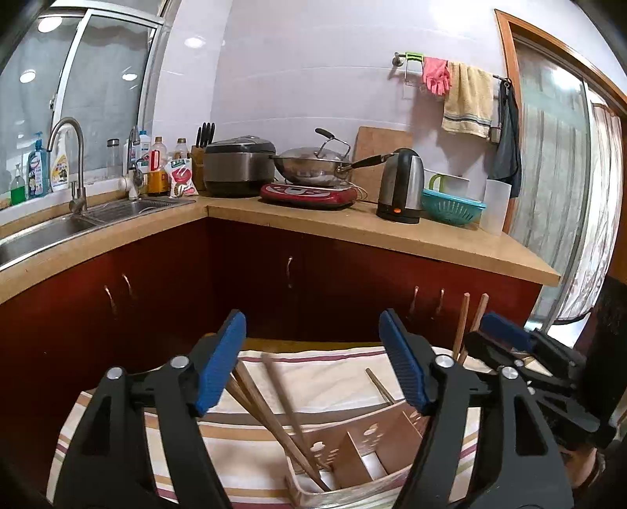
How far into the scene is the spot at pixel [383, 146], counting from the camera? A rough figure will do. ~38 inches.
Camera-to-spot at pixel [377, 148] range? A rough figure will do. ~39 inches.
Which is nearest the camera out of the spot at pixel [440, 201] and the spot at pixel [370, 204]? The spot at pixel [440, 201].
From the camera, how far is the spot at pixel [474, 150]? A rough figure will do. ~34 inches.
